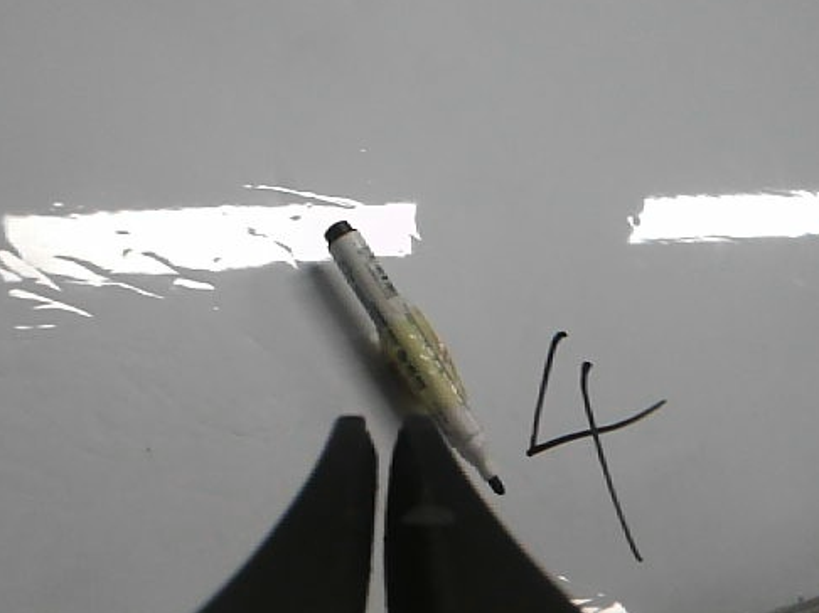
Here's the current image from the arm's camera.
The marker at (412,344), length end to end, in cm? 11.3
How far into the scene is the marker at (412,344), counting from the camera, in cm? 34.3
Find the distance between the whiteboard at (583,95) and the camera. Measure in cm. 47.4
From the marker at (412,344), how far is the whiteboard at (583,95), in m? 0.208
